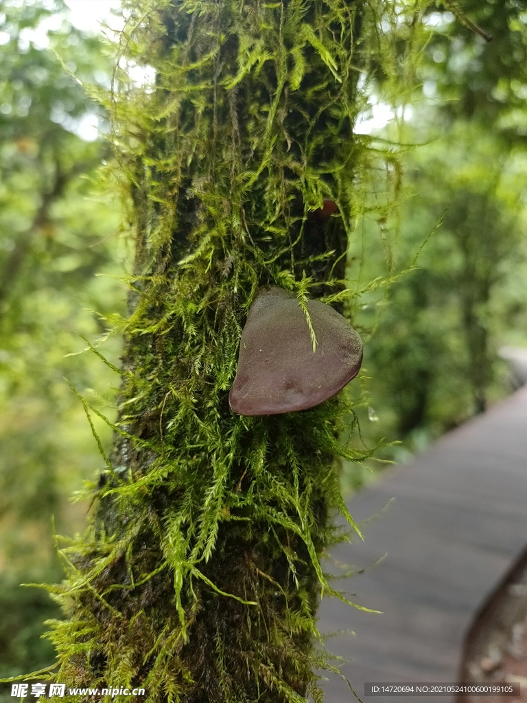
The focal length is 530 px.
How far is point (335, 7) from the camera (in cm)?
21.6
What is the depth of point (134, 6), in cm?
22.7
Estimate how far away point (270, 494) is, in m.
0.200
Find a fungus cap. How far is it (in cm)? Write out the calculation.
Position in the image: (292, 355)
Edge pixels: (229, 403), (343, 317)
Span in the image = sqrt((343 - 229)**2 + (403 - 317)**2) = 143 px
Actual span ~ 5.0 cm
Depth = focal length * actual span / span in the image = 530 * 5.0 / 143 = 18.5 cm
